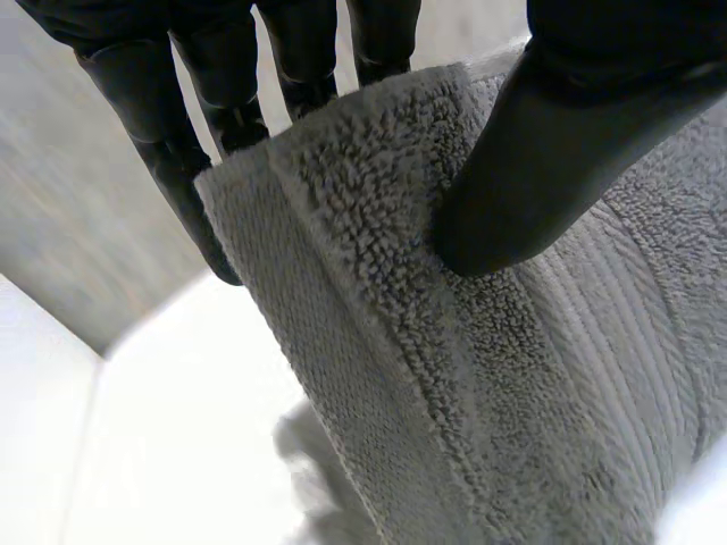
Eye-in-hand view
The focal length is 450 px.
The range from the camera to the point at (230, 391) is 438 mm.
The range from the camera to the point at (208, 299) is 611 mm.
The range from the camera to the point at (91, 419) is 514 mm.
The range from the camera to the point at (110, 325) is 655 mm.
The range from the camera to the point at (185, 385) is 480 mm.
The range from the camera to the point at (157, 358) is 557 mm.
